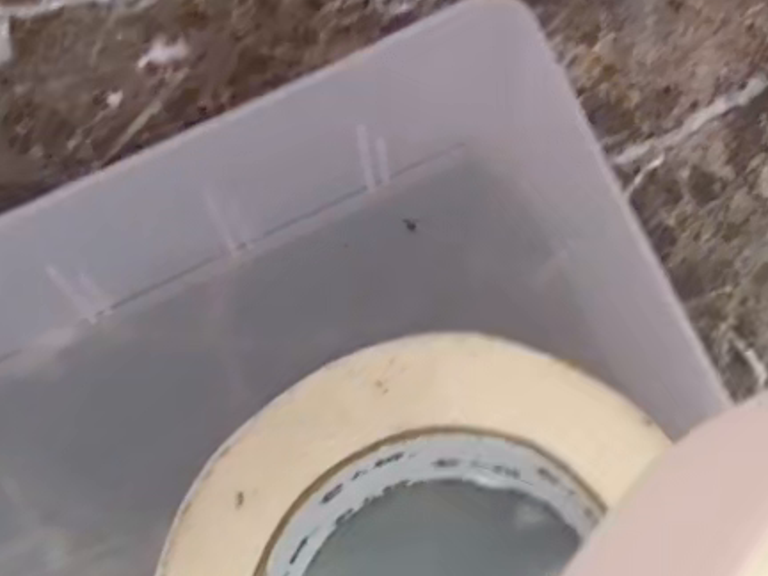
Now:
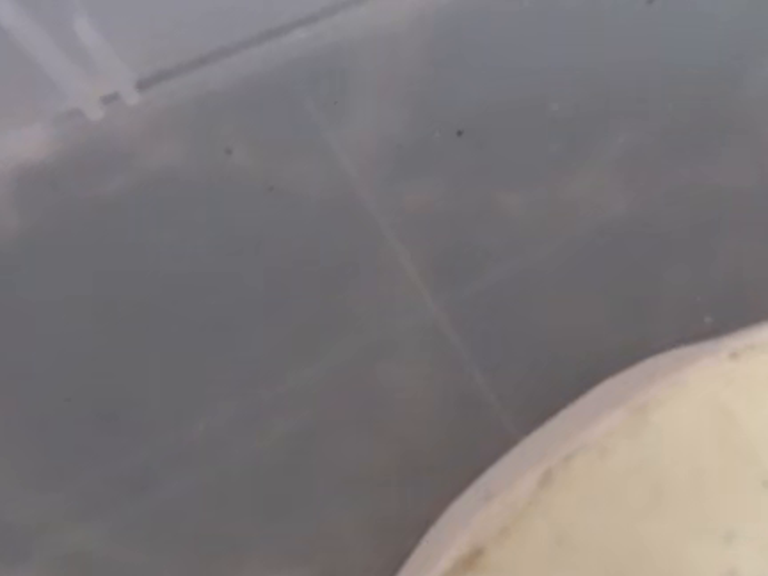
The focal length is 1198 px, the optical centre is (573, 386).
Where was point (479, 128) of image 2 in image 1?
[269, 312]
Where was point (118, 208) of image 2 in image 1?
[103, 362]
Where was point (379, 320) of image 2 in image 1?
[224, 401]
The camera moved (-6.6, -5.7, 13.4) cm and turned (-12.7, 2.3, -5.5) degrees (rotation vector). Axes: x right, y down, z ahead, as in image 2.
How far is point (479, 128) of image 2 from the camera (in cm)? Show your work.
In image 1: (269, 312)
Lens distortion: small, but non-square pixels can throw off triangulation
Depth ≈ 12.8 cm
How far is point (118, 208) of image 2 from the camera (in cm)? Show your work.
In image 1: (103, 362)
Lens distortion: small, but non-square pixels can throw off triangulation
Depth ≈ 12.3 cm
